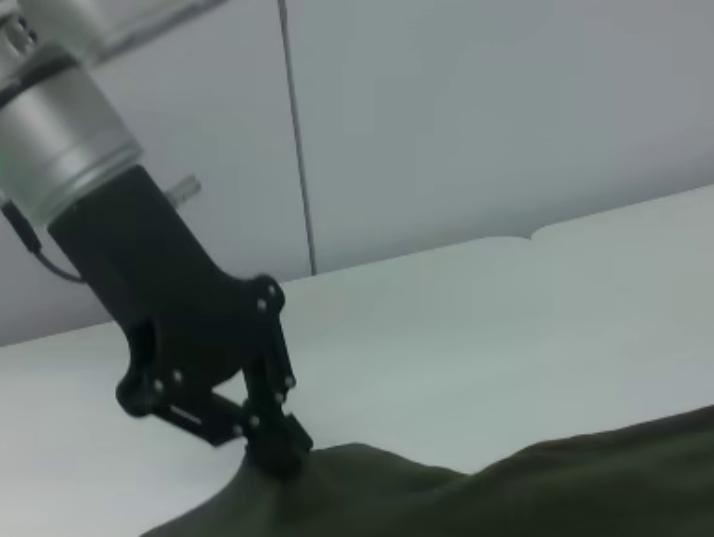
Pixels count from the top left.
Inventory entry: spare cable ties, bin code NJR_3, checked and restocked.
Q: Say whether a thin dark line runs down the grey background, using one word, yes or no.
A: Yes
Q: How far does the camera sit from the white wall @ <500, 21>? A rough figure will do.
A: Its depth is about 84 centimetres.
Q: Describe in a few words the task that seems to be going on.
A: Gripping or moving dark green fabric
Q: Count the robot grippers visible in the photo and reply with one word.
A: One
Q: Camera distance of the spot at pixel <172, 260>? A rough figure will do.
A: Somewhere near 49 centimetres.
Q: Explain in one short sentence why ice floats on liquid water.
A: Ice floats because it is less dense than liquid water.
Q: Give me the range from the camera to the spot at pixel <480, 517>. A rough figure will do.
A: Its depth is about 48 centimetres.
Q: How far from the camera would you say the spot at pixel <670, 446> is? A rough figure will do.
A: Approximately 53 centimetres.
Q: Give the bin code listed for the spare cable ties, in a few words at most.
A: NJR_3
